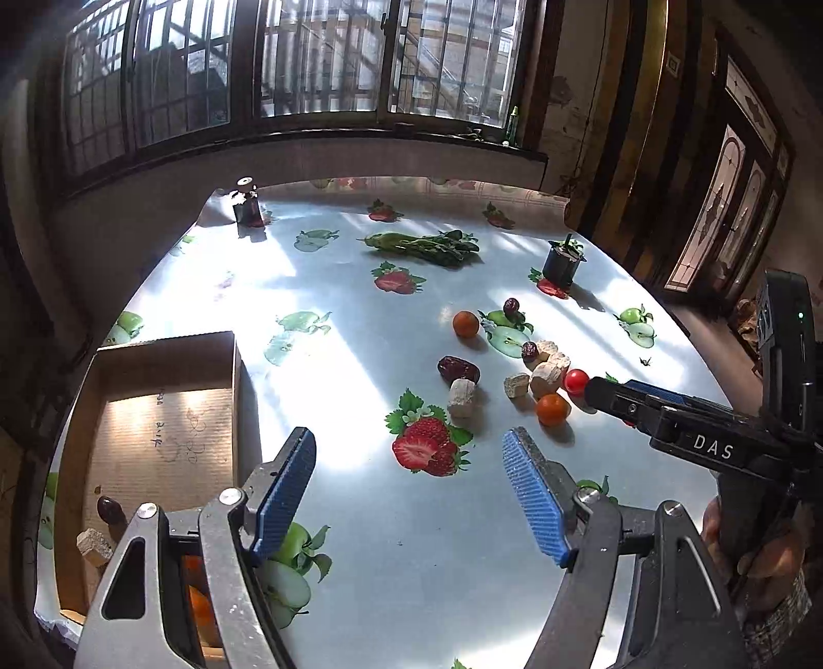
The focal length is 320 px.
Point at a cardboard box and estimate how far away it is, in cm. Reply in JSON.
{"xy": [161, 414], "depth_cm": 24.2}
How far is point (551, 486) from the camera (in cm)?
7.7
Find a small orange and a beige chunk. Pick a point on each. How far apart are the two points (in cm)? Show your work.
Small orange: pixel (553, 409), depth ≈ 28.6 cm
Beige chunk: pixel (461, 393), depth ≈ 28.6 cm
Difference across the image ≈ 9.6 cm
Depth difference = 28.6 − 28.6 = 0.0 cm
Total distance = √(difference across the image² + depth difference²) = √(9.6² + 0.0²) = 9.6 cm
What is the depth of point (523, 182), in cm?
128.7
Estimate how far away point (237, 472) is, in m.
0.20
